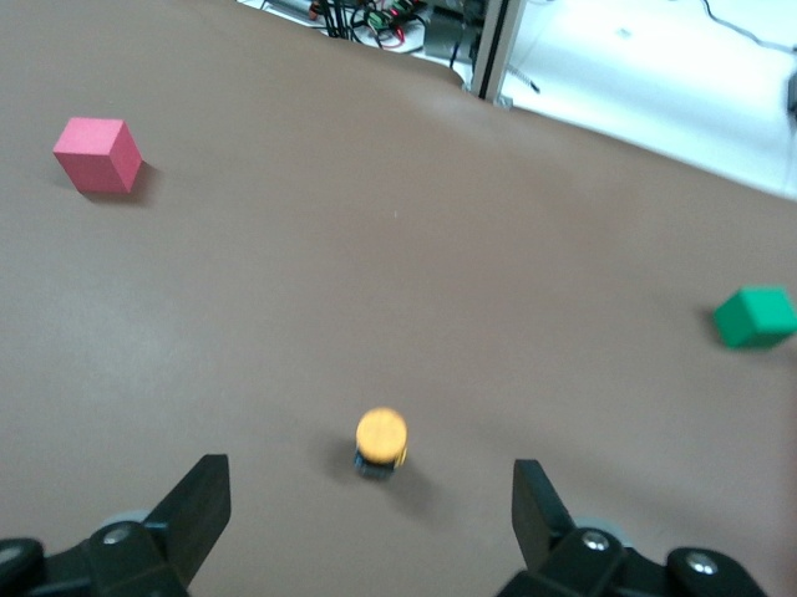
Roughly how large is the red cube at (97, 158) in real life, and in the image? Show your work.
Actual size ≈ 8.2 cm
Opposite edges: (97, 118), (97, 192)
Size in the image = 192 − 118 = 74 px
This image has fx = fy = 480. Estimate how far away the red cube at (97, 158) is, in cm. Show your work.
Distance = focal length × actual size / size in the image = 480 × 8.2 / 74 = 53.2 cm
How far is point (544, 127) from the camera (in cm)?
69.4
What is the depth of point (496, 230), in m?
0.584
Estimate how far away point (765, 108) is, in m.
0.787
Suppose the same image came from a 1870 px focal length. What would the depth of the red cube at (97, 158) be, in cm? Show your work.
Distance = focal length × actual size / size in the image = 1870 × 8.2 / 74 = 207.2 cm
